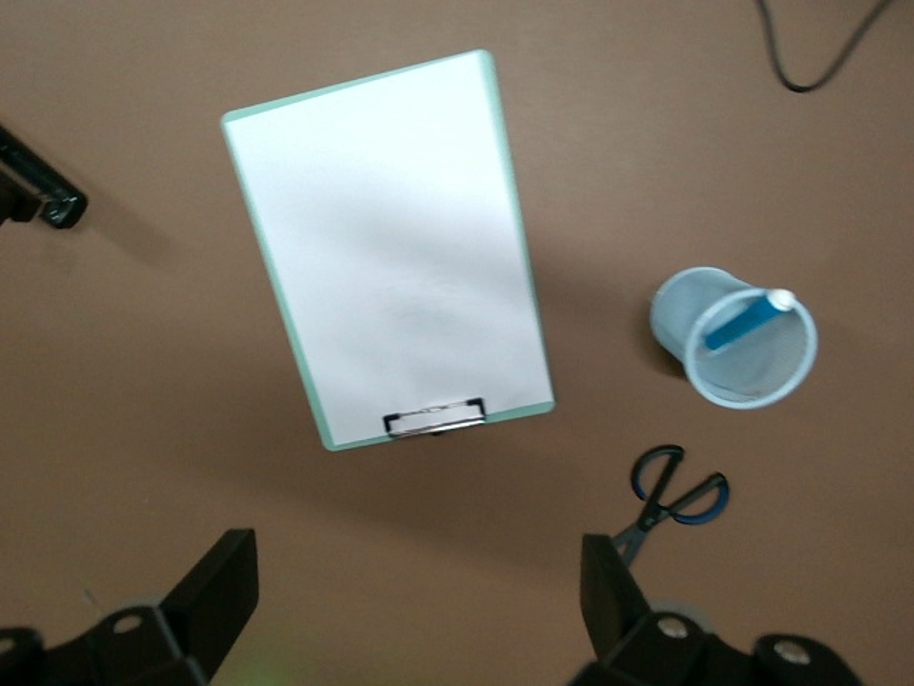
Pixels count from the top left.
Direction in the image for moving the blue marker at [779, 300] to the clipboard at [379, 189]? Answer up or down. up
Which direction must the blue marker at [779, 300] be moved, horizontally, to be centred in the photograph? left
Which way, left or right, should the clipboard at [379, 189] be dragged across the image to reach the blue marker at [779, 300]? right
Check this for me: is the clipboard at [379, 189] wider than 20 in? Reply YES or NO. NO.
